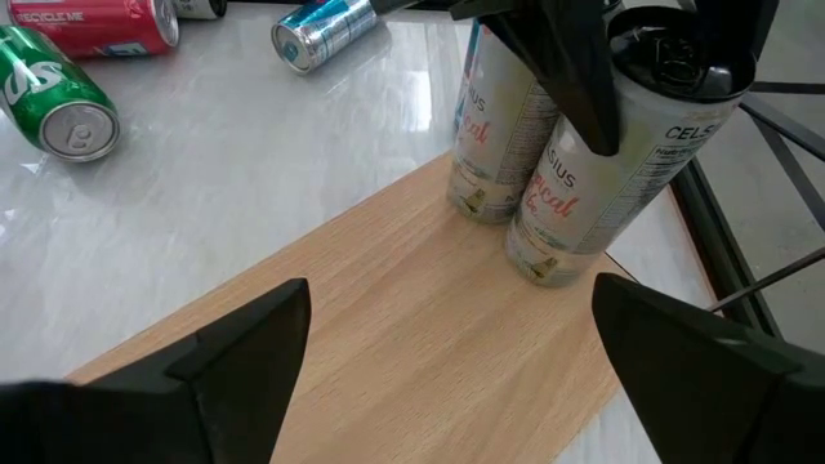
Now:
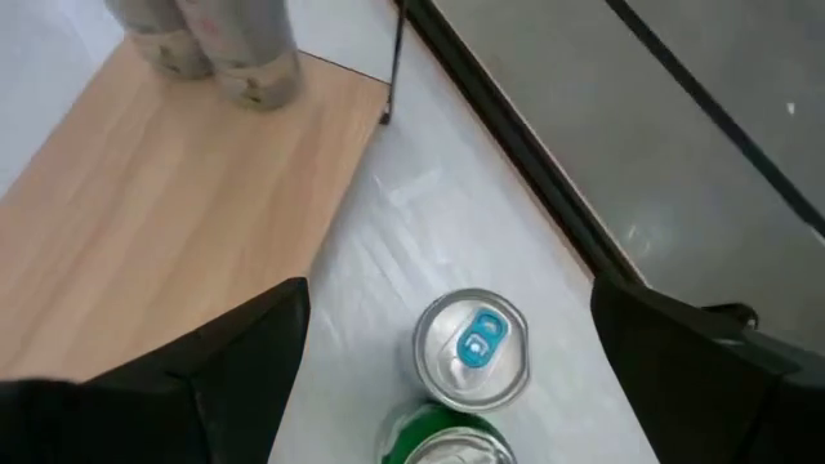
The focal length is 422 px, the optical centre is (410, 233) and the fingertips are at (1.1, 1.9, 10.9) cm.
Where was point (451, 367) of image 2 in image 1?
out of view
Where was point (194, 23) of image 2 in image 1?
[545, 195]
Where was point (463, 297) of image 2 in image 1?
out of view
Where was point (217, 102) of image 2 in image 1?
[493, 252]
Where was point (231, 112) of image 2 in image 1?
[503, 268]
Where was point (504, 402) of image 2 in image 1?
out of view
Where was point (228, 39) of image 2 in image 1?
[571, 225]
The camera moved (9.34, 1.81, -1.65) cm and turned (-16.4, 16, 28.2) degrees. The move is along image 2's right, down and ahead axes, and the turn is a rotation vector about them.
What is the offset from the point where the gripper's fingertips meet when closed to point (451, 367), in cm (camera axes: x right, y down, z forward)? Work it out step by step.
In image 1: out of view, so can't triangulate
Depth: about 17.6 cm
Right of the camera = (x - centre x) * depth / focal length = (451 - 410) * 17.6 / 422 = 1.7 cm
Down from the camera = (y - centre y) * depth / focal length = (367 - 233) * 17.6 / 422 = 5.6 cm
From the fingertips = (right, down, depth) - fingertips = (1.7, 5.6, 17.6) - (1.1, 1.9, 10.9) = (0.6, 3.7, 6.7) cm
Would closing now pinch that exact spot? no
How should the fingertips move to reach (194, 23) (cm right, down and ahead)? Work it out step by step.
In image 1: (545, 195)
Lens distortion: small
Without the rotation = (545, 195) rotated by (16.4, -16, -28.2) degrees = (367, 40)
Disparity in x = 367 - 194 = 173 px
Pixels from centre = 367 - 410 = -43 px
Depth = (focal length * move right - pixels from centre * move ahead) / disparity = (422 * 9.34 - (-43) * (-1.65)) / 173 = (3941.48 - 70.95) / 173 = 3870.53 / 173 = 22.4 cm
Right of the camera: about -11.6 cm
Down from the camera: about -11.3 cm
From the fingertips = (right, down, depth) - fingertips = (-11.6, -11.3, 22.4) - (1.1, 1.9, 10.9) = (-12.7, -13.2, 11.5) cm
Would closing now pinch that exact spot? no
